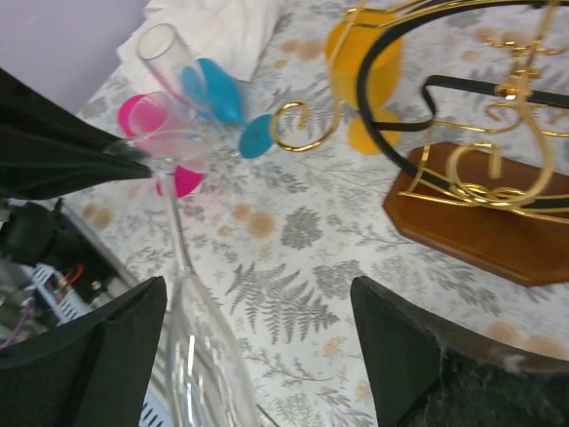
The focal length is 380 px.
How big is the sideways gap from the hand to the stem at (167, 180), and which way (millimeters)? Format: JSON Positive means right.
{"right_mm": -60}
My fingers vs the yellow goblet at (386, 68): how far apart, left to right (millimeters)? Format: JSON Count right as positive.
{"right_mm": 126}
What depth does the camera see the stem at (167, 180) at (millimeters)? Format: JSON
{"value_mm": 246}
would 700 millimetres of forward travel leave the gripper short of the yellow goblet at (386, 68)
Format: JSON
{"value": false}
